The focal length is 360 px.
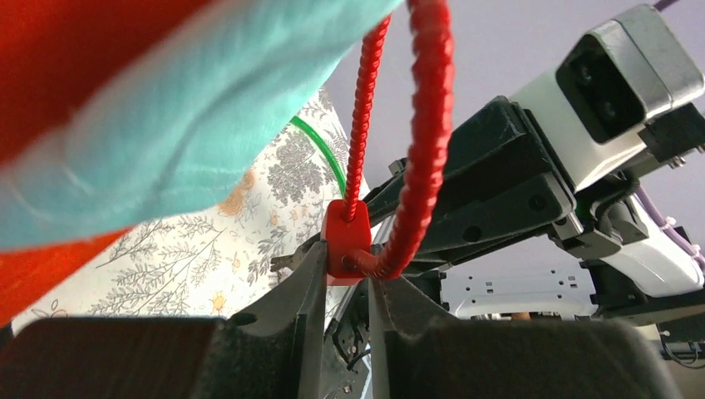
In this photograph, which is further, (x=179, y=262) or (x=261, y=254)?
(x=261, y=254)

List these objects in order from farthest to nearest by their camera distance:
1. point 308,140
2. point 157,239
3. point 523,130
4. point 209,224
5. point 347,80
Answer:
point 347,80, point 308,140, point 209,224, point 157,239, point 523,130

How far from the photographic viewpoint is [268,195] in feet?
1.557

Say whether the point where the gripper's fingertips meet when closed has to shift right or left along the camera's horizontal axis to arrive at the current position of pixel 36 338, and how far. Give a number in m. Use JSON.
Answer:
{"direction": "left", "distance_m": 0.027}

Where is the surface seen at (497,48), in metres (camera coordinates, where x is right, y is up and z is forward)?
(0.260, 0.280, 0.643)

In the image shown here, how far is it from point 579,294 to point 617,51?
41.0 cm

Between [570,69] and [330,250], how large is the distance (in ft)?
0.441

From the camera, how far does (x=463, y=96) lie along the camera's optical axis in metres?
0.697

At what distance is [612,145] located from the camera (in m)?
0.163

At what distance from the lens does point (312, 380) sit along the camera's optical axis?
89 mm

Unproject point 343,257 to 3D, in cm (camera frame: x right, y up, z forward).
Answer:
(-0.4, -2.0, 13.5)

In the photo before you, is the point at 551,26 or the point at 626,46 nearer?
the point at 626,46

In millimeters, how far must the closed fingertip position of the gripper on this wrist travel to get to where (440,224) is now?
57

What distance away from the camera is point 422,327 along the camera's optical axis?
67 millimetres

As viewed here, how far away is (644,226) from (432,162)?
0.333 meters

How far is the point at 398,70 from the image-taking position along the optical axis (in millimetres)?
709

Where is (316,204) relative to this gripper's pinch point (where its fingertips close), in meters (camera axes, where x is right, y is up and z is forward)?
(-0.058, 0.017, 0.422)

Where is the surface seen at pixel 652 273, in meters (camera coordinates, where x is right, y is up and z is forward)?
(0.312, -0.073, 0.370)

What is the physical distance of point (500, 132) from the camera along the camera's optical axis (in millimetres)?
169

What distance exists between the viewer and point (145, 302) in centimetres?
29.8

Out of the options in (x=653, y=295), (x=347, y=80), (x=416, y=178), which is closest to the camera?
(x=416, y=178)

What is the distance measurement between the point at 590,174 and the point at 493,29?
0.563m

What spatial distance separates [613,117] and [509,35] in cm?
56.7

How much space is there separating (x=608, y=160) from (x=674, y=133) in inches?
1.02

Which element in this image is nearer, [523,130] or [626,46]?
[626,46]

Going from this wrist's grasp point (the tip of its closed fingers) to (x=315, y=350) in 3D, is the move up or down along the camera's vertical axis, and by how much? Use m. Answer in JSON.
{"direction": "down", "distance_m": 0.021}

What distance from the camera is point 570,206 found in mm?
165
